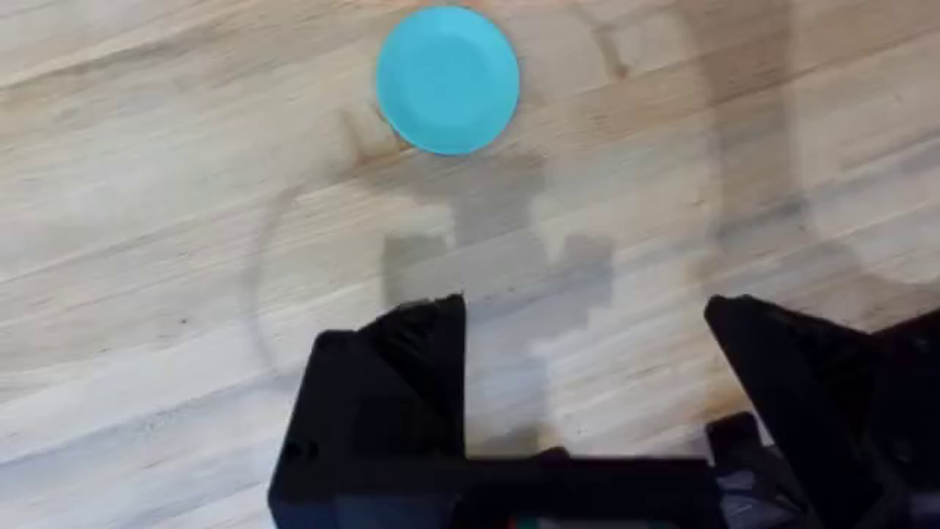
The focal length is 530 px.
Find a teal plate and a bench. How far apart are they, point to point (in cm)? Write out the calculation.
Teal plate: at (447, 78), depth ≈ 43.3 cm
Bench: at (175, 221), depth ≈ 43.0 cm
Gap across the image ≈ 24.7 cm
Depth gap = 43.3 - 43.0 = 0.3 cm
Distance = sqrt(gap across the image^2 + depth gap^2) = sqrt(24.7^2 + 0.3^2) = 24.7 cm
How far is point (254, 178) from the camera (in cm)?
43.2
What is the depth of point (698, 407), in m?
0.490
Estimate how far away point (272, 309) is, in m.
0.445
